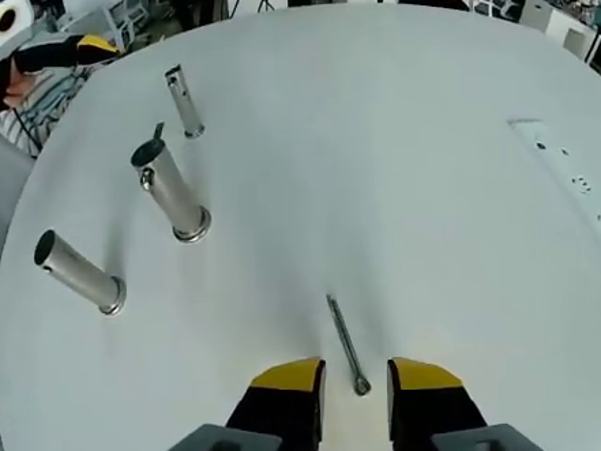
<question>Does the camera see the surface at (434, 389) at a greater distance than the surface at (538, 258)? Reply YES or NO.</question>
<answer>NO</answer>
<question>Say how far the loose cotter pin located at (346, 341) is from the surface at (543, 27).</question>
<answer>That's roughly 340.1 centimetres.</answer>
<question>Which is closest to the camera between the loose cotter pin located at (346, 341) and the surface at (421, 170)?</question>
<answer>I'd say the loose cotter pin located at (346, 341).</answer>
